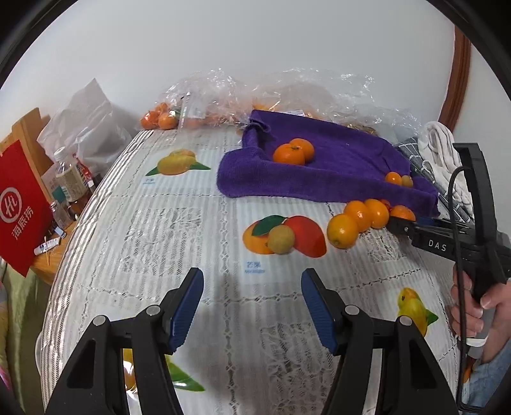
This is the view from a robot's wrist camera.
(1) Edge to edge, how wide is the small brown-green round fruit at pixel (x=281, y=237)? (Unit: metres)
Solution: 0.023m
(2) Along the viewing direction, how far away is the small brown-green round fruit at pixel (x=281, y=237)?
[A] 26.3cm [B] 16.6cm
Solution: B
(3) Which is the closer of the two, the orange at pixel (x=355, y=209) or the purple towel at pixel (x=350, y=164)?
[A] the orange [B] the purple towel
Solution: A
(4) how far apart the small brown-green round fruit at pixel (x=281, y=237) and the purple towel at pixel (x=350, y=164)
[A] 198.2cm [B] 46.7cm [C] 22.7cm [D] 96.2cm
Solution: C
